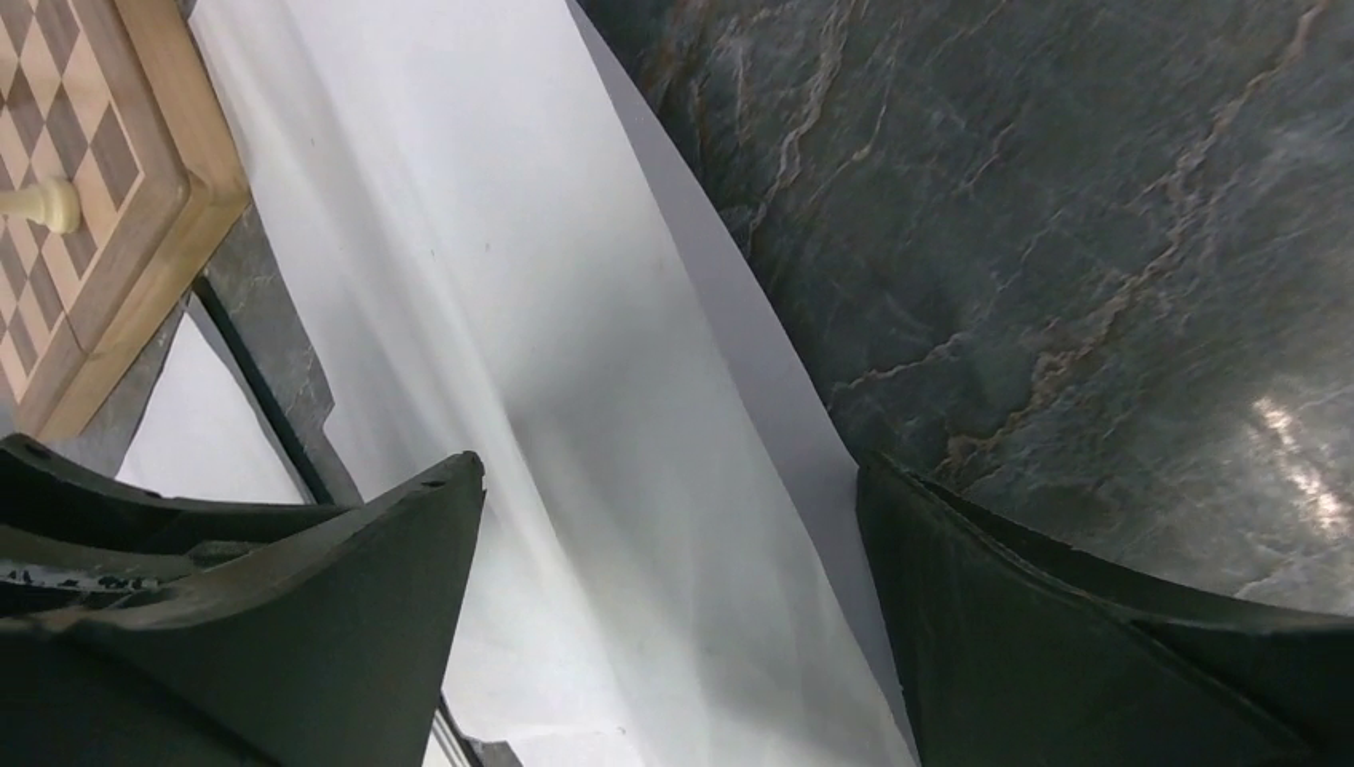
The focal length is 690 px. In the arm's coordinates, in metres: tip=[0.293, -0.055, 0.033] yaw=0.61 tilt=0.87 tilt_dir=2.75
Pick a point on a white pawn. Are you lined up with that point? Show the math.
White pawn: at (43, 203)
Spot straight below the gripper: (717, 442)
Offset right in the picture ~ -0.303 m
Offset up in the picture ~ 0.069 m
Picture right, in the arm's axes = (cos(yaw), sin(yaw)) = (cos(0.61), sin(0.61)) = (0.820, 0.573)
Picture up, in the arm's axes = (-sin(yaw), cos(yaw)) = (-0.573, 0.820)
Move = offset right * picture right + offset up * picture up = -0.303 * (0.820, 0.573) + 0.069 * (-0.573, 0.820) = (-0.288, -0.117) m
New position = tip + move = (0.293, -0.055) + (-0.288, -0.117) = (0.005, -0.172) m
Distance to move = sqrt((-0.288)**2 + (-0.117)**2) = 0.311 m
Lined up (within 0.02 m)? 0.311 >= 0.02, so no
